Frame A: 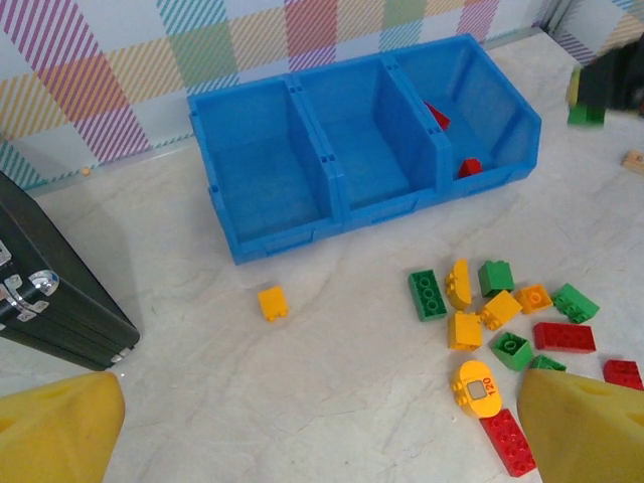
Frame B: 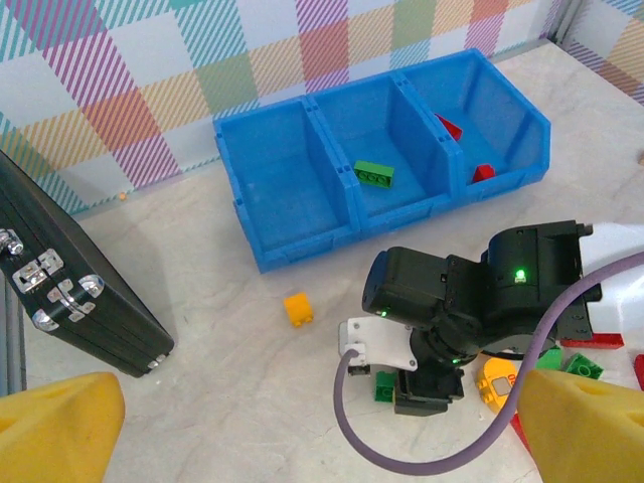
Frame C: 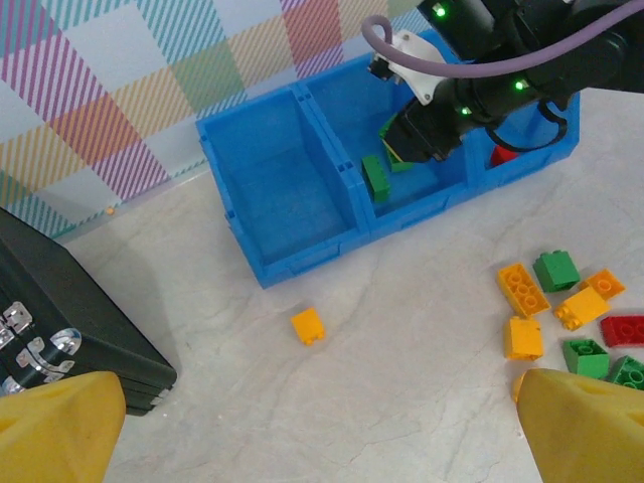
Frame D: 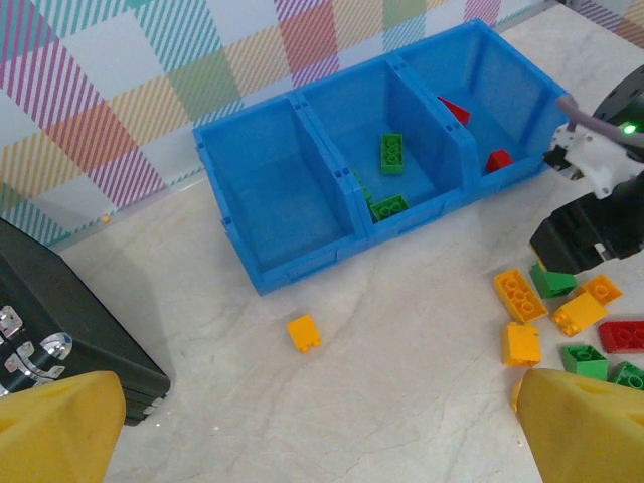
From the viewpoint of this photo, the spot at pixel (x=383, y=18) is 639mm away.
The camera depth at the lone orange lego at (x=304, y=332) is 476mm.
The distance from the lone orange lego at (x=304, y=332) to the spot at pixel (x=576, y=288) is 338mm.
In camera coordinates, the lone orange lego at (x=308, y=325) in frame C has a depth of 481mm.
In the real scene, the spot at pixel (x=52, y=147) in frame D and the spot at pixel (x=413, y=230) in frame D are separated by 503mm, point to point.
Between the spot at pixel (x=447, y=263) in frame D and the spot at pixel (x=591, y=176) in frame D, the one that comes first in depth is the spot at pixel (x=591, y=176) in frame D.
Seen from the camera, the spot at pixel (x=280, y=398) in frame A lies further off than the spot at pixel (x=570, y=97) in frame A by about 68mm.
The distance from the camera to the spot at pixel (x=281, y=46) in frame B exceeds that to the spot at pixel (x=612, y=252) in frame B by 386mm.
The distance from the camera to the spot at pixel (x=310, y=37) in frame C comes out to 602mm.
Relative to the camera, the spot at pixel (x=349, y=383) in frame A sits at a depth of 485mm.
